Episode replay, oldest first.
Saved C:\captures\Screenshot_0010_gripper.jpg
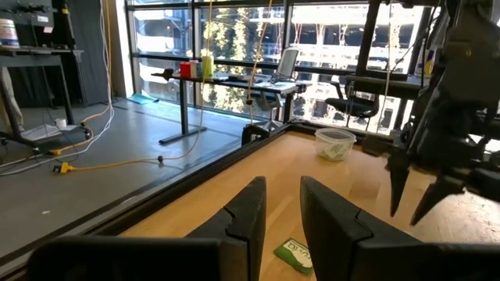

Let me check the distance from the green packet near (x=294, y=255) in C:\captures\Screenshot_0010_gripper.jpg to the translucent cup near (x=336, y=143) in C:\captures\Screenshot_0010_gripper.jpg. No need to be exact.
34 cm
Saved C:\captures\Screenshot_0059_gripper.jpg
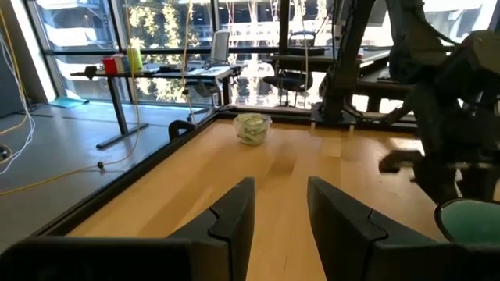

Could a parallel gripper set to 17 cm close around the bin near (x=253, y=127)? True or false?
true
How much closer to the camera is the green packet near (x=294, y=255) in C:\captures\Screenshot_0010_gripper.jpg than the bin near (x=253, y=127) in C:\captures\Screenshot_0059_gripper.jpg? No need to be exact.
31 cm
